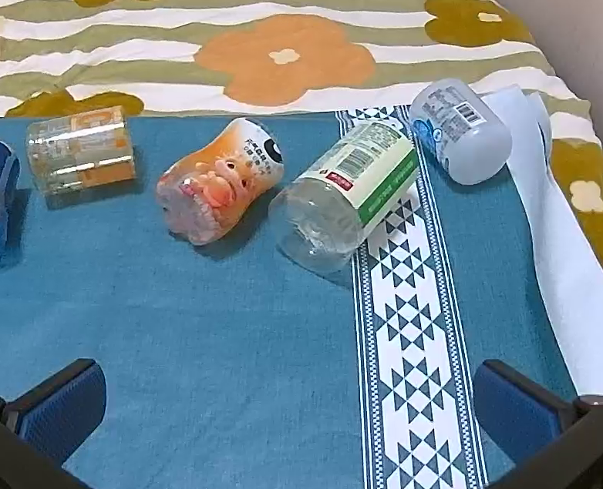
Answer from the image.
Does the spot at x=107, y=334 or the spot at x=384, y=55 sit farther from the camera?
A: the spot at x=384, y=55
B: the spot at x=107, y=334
A
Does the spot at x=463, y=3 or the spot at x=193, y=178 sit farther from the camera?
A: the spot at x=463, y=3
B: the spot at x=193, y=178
A
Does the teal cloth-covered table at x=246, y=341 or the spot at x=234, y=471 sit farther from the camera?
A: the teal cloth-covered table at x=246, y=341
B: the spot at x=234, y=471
A
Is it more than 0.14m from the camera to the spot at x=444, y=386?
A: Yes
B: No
A
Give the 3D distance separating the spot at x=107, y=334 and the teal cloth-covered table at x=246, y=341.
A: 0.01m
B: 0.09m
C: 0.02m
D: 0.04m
B
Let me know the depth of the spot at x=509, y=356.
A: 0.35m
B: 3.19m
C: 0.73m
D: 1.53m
A
